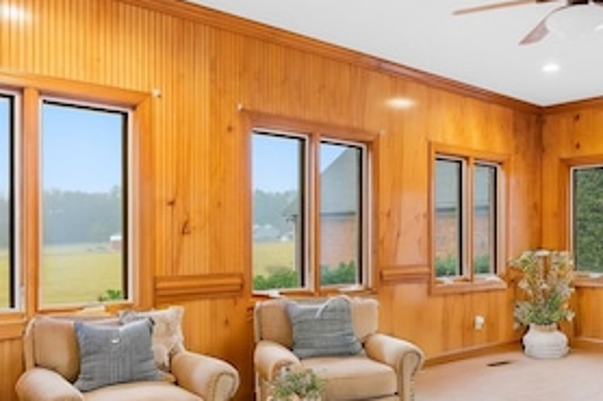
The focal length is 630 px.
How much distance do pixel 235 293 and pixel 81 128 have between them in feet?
4.99

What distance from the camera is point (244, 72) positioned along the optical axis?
192 inches

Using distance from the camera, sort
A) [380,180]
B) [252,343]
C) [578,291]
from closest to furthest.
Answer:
[252,343] < [380,180] < [578,291]

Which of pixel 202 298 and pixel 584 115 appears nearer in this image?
pixel 202 298

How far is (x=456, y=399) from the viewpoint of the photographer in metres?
4.92

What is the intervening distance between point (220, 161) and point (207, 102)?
0.42 metres

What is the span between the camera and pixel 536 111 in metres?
7.52

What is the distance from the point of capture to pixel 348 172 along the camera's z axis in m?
5.74

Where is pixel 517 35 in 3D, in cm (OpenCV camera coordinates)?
(172, -129, 498)

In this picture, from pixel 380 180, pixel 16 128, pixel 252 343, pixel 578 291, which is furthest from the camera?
pixel 578 291

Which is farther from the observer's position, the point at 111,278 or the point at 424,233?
the point at 424,233

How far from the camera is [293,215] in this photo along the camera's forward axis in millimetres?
5324

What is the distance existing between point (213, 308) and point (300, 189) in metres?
1.33

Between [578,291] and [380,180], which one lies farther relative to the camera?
[578,291]

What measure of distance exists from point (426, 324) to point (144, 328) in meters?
3.22

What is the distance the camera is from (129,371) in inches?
141

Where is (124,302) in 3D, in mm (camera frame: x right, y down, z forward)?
(-1139, 680, 4249)

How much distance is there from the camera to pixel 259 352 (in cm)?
414

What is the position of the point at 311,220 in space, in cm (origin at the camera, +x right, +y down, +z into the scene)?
(10, 18, 533)

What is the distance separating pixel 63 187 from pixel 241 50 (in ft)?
5.34

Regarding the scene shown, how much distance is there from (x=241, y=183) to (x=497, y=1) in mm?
2205

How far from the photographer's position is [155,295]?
14.1 ft

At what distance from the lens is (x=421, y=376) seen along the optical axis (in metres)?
5.77
